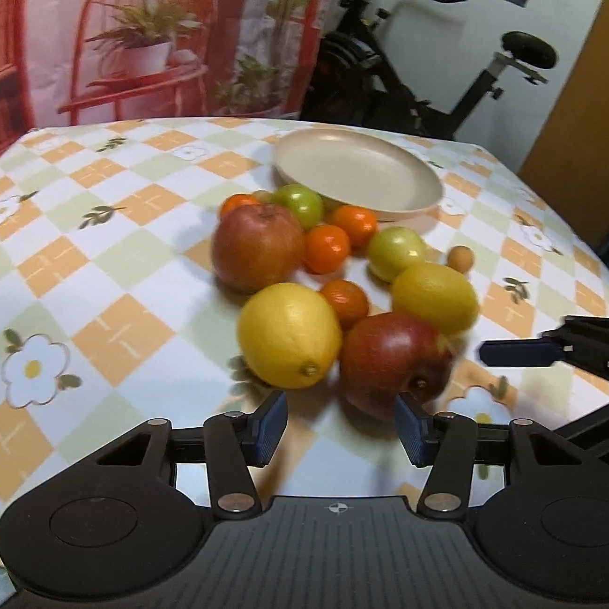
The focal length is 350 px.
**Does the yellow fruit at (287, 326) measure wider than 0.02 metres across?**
Yep.

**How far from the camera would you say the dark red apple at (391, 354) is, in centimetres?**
17.4

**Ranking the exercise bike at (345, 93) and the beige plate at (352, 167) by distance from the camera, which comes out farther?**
exercise bike

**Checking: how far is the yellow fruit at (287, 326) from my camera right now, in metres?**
0.169

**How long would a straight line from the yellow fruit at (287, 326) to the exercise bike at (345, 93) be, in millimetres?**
1386

